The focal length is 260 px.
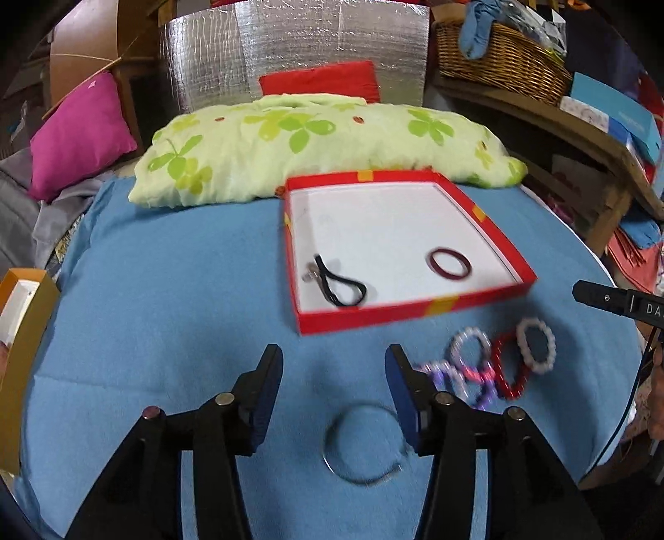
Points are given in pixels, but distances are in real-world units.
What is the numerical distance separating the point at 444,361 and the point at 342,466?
4.60 inches

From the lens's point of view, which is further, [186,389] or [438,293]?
[438,293]

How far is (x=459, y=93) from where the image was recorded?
2.072 ft

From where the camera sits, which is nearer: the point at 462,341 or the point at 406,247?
the point at 462,341

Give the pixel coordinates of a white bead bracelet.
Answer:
[535, 344]

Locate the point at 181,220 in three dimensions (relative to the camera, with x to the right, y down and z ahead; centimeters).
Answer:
(-24.6, -10.6, 35.7)

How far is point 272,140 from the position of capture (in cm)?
33.7

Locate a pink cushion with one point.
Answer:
(79, 133)

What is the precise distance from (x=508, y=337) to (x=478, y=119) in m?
1.089

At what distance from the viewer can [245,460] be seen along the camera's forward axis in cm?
14.3

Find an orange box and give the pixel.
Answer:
(21, 299)

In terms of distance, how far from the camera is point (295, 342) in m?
0.211

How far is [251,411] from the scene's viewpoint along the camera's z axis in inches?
2.85

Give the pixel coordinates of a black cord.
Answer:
[343,285]

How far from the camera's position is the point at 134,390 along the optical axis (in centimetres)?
17.0

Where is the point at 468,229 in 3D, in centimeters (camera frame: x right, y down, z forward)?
(19.2, -7.8, 31.5)

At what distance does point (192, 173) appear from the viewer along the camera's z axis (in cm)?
32.4

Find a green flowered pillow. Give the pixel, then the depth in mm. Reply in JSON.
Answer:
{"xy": [316, 146], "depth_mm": 346}

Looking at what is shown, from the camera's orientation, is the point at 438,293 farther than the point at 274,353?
Yes

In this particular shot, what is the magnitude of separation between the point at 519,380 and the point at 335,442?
165mm

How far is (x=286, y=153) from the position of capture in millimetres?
346

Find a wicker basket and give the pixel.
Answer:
(501, 58)

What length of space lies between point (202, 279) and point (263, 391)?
8.79 inches
